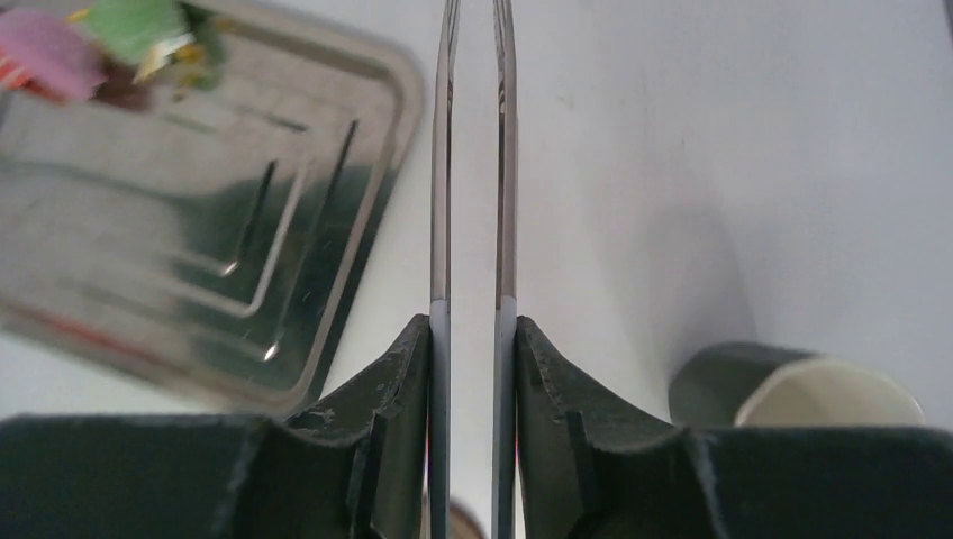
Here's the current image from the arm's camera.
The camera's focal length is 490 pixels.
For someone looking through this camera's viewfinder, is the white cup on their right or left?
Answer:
right
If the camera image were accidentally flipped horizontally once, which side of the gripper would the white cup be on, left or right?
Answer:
left
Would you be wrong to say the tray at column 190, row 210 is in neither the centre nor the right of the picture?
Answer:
no
